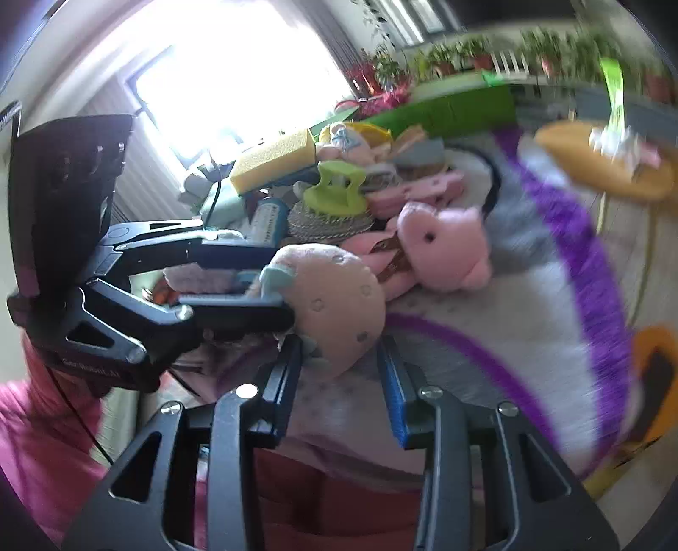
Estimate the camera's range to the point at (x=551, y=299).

around 0.113 m

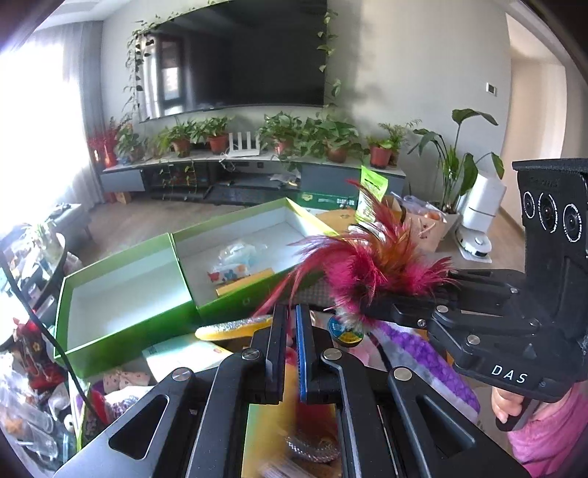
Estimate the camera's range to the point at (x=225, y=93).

around 1.312 m

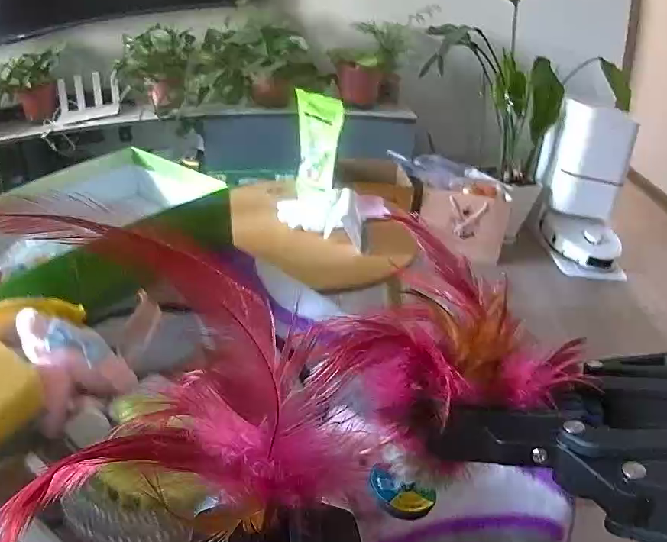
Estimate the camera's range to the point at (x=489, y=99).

around 1.605 m

